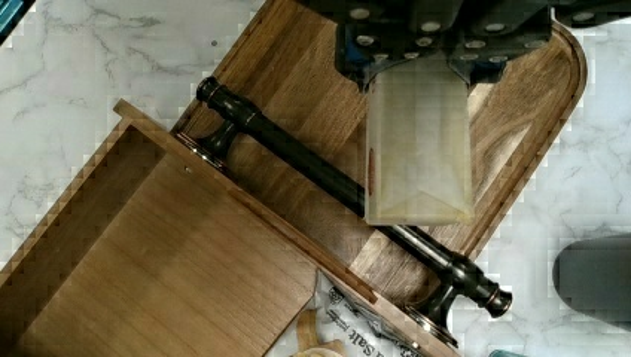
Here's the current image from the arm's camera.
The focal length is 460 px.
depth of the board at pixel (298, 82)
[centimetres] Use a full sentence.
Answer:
The board at pixel (298, 82) lies at roughly 46.8 centimetres from the camera.
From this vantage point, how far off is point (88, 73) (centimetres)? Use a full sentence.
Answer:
Point (88, 73) has a depth from the camera of 49.2 centimetres.
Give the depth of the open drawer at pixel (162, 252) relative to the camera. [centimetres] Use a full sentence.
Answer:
The open drawer at pixel (162, 252) is at a depth of 44.0 centimetres.
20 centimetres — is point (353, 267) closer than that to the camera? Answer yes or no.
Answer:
No
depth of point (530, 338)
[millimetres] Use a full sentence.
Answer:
Point (530, 338) appears at a camera distance of 433 millimetres.
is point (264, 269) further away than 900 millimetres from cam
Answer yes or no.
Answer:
No
